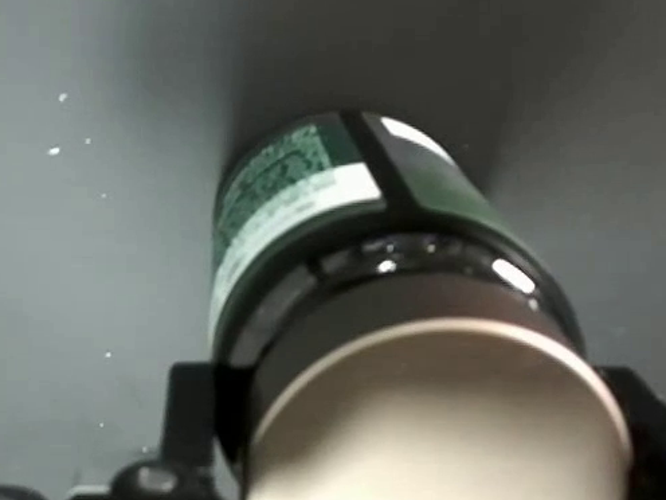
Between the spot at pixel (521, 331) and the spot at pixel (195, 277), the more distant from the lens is the spot at pixel (195, 277).
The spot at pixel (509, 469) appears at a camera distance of 5.6 inches.
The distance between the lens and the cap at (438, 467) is 5.6 inches.
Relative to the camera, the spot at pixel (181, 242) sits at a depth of 9.7 inches.
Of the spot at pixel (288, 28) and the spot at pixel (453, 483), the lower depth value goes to the spot at pixel (453, 483).
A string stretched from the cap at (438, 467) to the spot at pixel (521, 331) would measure 0.9 inches.
